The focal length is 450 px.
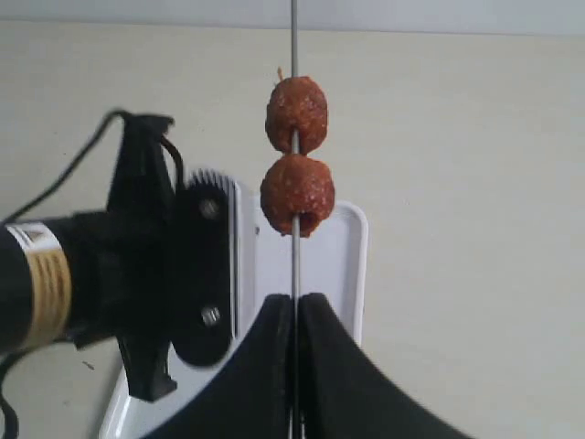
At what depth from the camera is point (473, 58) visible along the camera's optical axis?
545mm

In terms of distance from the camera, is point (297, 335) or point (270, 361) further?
point (297, 335)

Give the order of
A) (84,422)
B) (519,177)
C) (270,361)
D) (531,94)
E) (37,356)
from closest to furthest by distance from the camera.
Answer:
(270,361) < (84,422) < (37,356) < (519,177) < (531,94)

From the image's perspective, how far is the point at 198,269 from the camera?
0.18 meters

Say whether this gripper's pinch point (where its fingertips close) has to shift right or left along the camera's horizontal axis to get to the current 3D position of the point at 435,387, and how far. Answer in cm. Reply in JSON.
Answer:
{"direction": "right", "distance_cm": 10.7}

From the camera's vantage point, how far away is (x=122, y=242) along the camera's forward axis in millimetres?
189

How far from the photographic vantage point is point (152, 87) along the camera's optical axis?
60.2 centimetres

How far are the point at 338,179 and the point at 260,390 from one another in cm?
40.4

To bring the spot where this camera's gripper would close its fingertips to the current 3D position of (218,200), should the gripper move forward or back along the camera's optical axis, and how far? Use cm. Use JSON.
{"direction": "forward", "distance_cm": 5.5}

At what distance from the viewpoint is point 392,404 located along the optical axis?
2.73 inches

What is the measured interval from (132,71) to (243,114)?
195mm

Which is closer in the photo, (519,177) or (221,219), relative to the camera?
(221,219)

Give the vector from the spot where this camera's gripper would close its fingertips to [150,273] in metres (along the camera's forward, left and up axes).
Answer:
(0.075, 0.062, 0.002)

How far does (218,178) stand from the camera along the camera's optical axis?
175 mm

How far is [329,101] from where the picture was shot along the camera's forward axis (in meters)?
0.54

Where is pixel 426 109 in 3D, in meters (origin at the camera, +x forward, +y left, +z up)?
(0.509, -0.152, 0.104)

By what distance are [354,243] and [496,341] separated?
13.9 centimetres

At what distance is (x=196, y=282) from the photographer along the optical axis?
0.600ft

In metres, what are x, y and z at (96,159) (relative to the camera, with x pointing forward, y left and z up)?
(0.537, 0.231, 0.050)

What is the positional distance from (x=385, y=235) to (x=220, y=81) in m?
0.31

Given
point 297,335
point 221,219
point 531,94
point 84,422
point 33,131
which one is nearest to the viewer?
point 297,335

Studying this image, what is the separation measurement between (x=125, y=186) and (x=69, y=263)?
45 millimetres

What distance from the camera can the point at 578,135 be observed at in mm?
458

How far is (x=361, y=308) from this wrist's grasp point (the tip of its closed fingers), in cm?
27.1

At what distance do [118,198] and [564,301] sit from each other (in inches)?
13.72

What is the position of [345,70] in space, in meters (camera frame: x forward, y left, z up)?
(0.567, -0.067, 0.164)

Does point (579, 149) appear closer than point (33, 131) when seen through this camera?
Yes
